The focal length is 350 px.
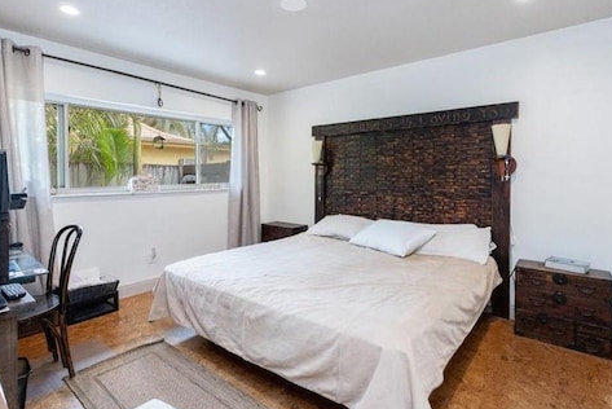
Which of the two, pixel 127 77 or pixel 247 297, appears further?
pixel 127 77

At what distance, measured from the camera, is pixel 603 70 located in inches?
101

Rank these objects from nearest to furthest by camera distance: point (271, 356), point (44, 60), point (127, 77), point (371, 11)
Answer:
point (271, 356) → point (371, 11) → point (44, 60) → point (127, 77)

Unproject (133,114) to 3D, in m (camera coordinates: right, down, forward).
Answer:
(-1.82, -0.96, 3.56)

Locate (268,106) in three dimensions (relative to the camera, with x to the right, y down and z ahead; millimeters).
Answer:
(-539, -1412, 4852)

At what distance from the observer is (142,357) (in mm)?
2392

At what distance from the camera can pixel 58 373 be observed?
2219 millimetres

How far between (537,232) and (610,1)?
1716 millimetres

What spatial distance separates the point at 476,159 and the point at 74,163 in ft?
12.3

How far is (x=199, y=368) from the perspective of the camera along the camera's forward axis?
7.51 ft

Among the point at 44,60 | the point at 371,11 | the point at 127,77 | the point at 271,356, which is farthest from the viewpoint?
the point at 127,77

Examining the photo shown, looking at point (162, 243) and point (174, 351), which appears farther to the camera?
point (162, 243)

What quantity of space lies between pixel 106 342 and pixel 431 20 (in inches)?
133

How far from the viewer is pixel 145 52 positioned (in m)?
3.08

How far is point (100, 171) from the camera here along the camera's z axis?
11.1 feet

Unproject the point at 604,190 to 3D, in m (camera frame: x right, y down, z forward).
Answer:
(2.22, -0.11, 2.64)

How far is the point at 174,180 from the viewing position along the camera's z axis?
4018 millimetres

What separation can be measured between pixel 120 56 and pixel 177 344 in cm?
267

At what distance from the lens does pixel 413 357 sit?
1561 mm

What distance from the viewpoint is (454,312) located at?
2.01m

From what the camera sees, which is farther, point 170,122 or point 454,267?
point 170,122

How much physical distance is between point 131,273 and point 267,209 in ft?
6.47

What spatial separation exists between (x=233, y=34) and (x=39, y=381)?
2696 millimetres
